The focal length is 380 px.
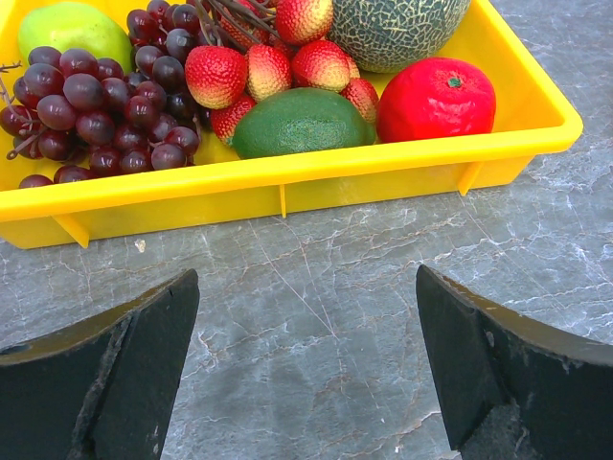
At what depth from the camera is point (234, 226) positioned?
25.2cm

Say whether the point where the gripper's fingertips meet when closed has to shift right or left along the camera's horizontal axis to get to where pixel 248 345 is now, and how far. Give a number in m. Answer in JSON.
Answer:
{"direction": "left", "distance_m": 0.034}

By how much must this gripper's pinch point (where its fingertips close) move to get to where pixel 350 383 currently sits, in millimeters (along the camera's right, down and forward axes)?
(23, 63, 53)

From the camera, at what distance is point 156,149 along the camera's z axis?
0.23 meters

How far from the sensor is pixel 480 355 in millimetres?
92

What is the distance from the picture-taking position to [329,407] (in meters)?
0.20

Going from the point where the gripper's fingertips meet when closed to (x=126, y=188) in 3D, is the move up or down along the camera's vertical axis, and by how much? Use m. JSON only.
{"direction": "up", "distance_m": 0.042}

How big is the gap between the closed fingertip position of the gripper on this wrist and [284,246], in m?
0.10

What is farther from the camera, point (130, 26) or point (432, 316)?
point (130, 26)

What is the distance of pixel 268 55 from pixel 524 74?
0.17 meters

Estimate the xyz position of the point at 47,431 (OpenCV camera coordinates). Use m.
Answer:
(-0.048, 0.036, 0.067)

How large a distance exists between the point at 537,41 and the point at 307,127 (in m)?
0.31

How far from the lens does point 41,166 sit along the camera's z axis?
26.8cm

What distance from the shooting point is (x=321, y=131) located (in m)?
0.22

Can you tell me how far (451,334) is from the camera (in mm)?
112

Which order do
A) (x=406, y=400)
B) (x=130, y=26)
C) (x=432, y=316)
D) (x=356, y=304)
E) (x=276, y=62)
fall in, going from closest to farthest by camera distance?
(x=432, y=316) → (x=406, y=400) → (x=356, y=304) → (x=276, y=62) → (x=130, y=26)

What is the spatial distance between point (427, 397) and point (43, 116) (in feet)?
0.89

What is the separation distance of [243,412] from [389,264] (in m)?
0.12

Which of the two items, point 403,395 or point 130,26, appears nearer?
point 403,395

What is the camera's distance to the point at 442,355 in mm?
121

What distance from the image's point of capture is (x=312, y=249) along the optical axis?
24.5cm

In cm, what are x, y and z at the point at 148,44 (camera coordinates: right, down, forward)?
(-12.2, -13.9, 27.7)

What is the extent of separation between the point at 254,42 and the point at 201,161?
0.306ft

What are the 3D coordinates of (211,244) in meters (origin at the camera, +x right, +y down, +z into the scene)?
(-0.066, 0.009, 0.245)

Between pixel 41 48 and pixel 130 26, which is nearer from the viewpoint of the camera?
pixel 41 48

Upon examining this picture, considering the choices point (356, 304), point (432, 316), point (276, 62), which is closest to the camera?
point (432, 316)

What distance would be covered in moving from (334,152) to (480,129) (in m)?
0.10
